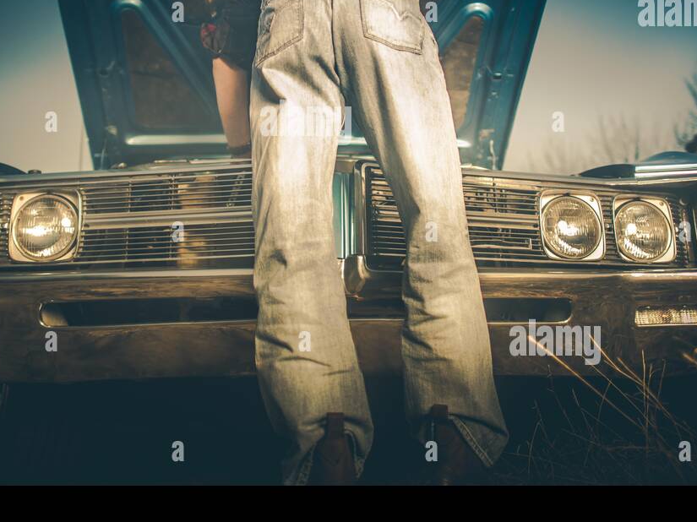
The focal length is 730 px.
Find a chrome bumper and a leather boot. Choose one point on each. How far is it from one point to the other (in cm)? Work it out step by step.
Chrome bumper: pixel (232, 340), depth: about 154.9 cm
Leather boot: pixel (452, 454), depth: about 133.3 cm
Difference across the image: about 44.9 cm
Depth difference = 154.9 - 133.3 = 21.6 cm
Total distance = sqrt(difference across the image^2 + depth difference^2) = sqrt(44.9^2 + 21.6^2) = 49.8 cm
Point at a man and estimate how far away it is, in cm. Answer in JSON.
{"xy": [405, 128], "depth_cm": 141.5}
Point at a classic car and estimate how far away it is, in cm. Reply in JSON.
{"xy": [180, 176], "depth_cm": 173.2}
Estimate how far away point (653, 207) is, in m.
1.838
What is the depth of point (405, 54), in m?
1.441
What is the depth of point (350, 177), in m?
1.703
